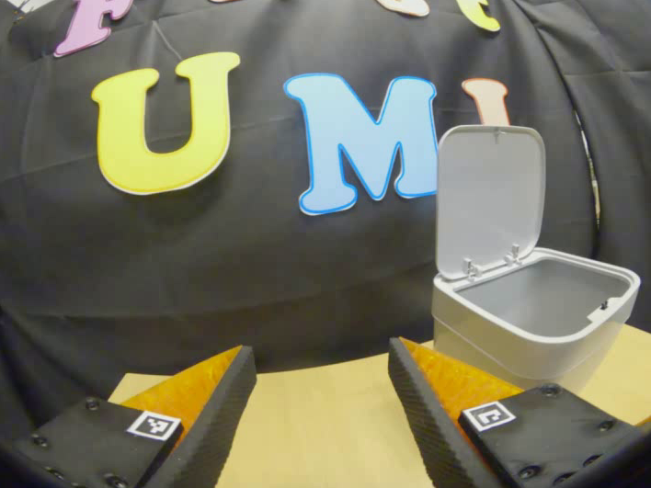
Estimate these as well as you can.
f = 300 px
Is point (513, 296) more distant from the camera than 720 millimetres? Answer yes or no. -> no
need distance point (513, 296) to point (104, 69) -> 941 millimetres
the depth at point (509, 201)? -> 355 millimetres
Which object lies further away from the lens, point (344, 356) or point (173, 209)? -> point (344, 356)
distance camera point (415, 84) -> 564 millimetres
Tell me how far into the scene point (161, 202) sits, measured from the camera. -> 500 millimetres
What's the camera depth reading for point (104, 69)? -> 397 millimetres
how far apart point (509, 201) and point (415, 84) -> 412 millimetres
